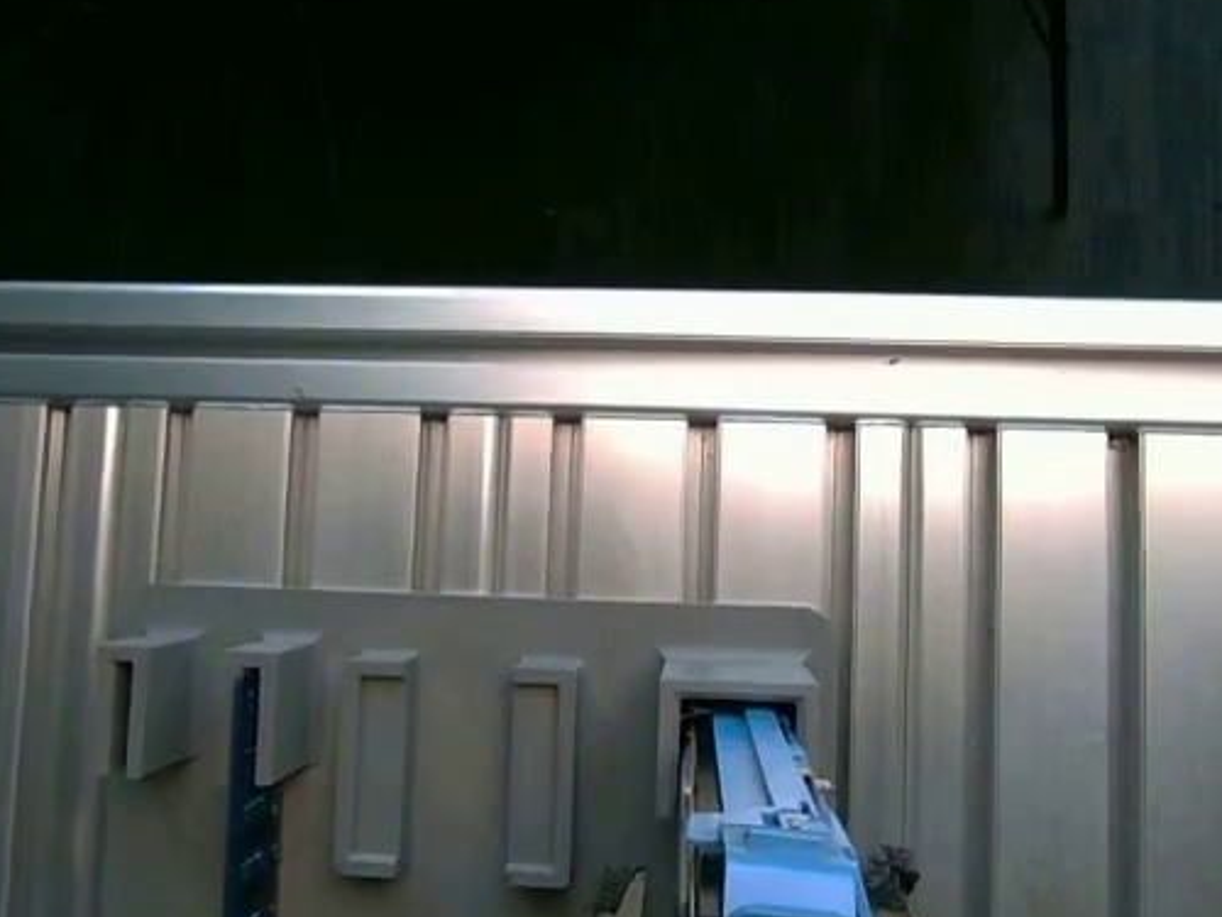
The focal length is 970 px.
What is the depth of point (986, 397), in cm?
27.4
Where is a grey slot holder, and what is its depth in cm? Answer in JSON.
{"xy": [541, 764], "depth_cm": 26.2}
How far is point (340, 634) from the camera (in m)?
0.27
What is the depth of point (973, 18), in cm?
106.5
